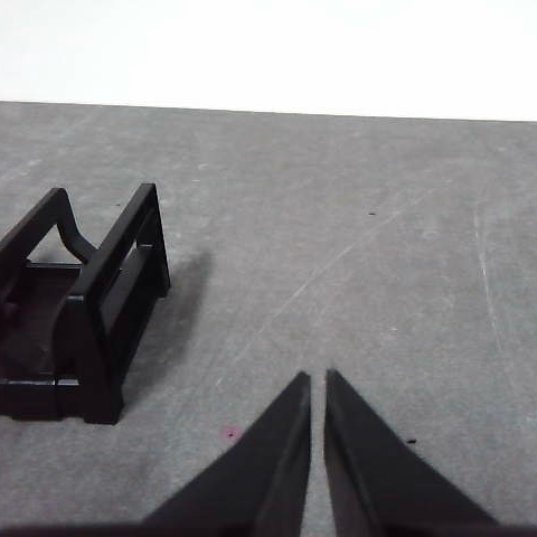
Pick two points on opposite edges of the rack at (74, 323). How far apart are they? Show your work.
Real size ≈ 13.3 cm
Edge pixels: (59, 188), (59, 418)
Apparent size = 418 − 188 = 230 px
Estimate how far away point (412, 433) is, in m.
0.257
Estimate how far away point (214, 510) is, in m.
0.068
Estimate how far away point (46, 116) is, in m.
0.633
